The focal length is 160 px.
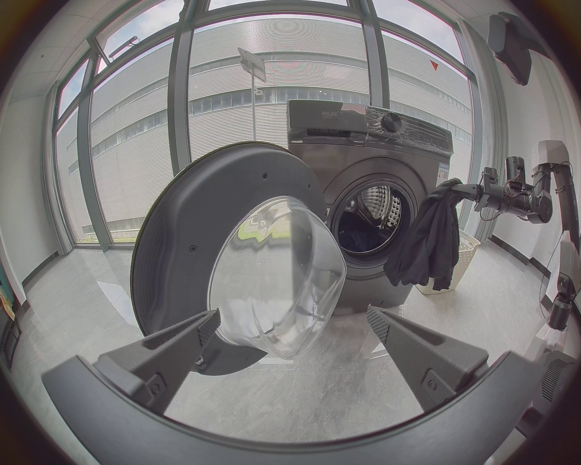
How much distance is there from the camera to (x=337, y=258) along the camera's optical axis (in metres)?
0.33

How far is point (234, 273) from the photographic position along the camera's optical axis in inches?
7.45

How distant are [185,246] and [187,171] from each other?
7.8cm

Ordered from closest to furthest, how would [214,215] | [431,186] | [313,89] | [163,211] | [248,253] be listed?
[163,211]
[214,215]
[248,253]
[431,186]
[313,89]

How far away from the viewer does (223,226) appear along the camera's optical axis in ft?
0.56

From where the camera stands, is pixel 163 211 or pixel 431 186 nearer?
pixel 163 211

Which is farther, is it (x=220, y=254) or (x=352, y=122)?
(x=352, y=122)

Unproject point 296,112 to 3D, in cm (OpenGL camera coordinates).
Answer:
(1.5, 30.6, -34.2)

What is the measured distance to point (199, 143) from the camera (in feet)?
3.29

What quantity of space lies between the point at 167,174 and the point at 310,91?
1.21 metres

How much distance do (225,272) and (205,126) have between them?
1.27 metres

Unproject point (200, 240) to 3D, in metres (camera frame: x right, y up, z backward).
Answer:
(-0.093, -0.009, -0.149)

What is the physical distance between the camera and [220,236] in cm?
16.9

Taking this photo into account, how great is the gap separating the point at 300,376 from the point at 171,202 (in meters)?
0.65

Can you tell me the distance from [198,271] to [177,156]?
46.10 inches

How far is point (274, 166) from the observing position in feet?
0.70

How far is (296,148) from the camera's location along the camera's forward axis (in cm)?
38.7

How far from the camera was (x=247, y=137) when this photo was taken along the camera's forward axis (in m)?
1.01

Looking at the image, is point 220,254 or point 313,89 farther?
point 313,89

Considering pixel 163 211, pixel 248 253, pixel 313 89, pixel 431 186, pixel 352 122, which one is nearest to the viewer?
pixel 163 211

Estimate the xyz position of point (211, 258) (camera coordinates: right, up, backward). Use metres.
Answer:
(-0.089, -0.030, -0.165)

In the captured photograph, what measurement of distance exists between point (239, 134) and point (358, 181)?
98.2cm

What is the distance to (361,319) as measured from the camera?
65.5cm
